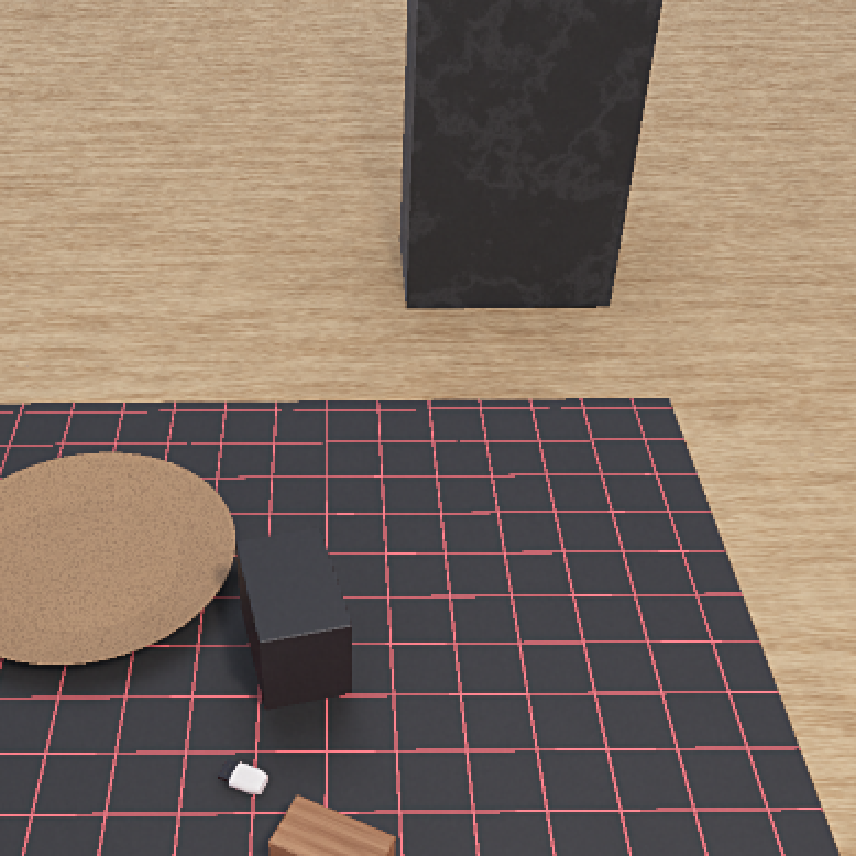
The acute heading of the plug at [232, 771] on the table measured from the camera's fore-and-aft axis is 72°.
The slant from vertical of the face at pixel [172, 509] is 75°.
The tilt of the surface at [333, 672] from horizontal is 90°.
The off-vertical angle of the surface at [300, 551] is 90°.
